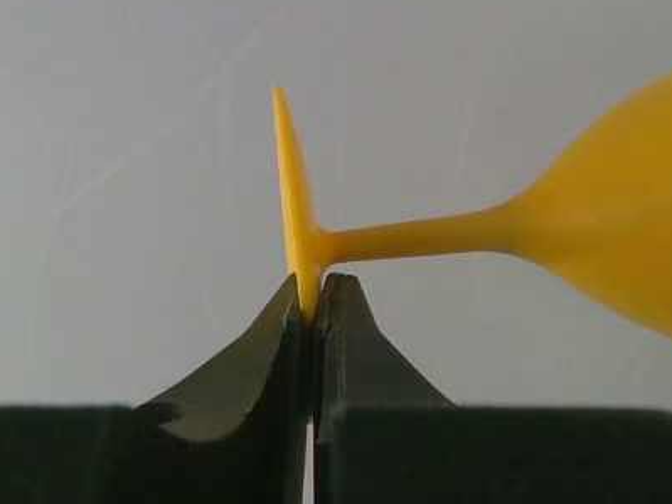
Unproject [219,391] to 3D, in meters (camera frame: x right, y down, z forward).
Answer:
(-0.014, 0.017, 0.083)

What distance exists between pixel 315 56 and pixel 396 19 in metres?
0.051

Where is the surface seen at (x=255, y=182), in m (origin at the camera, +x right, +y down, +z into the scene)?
(-0.042, -0.036, 0.341)

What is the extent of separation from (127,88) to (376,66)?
0.131 metres

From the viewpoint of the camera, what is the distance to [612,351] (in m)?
0.376

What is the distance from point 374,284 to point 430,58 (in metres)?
0.128

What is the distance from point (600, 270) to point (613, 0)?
12.29 inches

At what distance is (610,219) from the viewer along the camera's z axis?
0.131 metres

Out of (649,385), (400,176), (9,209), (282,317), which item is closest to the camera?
(282,317)

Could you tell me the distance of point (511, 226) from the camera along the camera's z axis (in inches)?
5.61

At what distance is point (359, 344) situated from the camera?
99 mm

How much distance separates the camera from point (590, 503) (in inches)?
1.22

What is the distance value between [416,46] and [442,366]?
0.175 meters

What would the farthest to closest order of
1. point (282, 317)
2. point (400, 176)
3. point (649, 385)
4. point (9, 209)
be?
point (649, 385) → point (400, 176) → point (9, 209) → point (282, 317)

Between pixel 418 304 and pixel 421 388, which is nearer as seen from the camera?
pixel 421 388

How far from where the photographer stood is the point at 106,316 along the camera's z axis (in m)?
0.327

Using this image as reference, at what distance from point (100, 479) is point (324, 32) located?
0.342m

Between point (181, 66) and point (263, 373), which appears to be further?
point (181, 66)

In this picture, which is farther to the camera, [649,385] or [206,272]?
[649,385]

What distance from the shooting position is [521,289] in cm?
36.7

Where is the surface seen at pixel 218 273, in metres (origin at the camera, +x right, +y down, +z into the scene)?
(-0.059, 0.011, 0.337)

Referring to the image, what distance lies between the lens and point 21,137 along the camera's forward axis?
321 millimetres

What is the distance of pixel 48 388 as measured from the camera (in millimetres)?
319
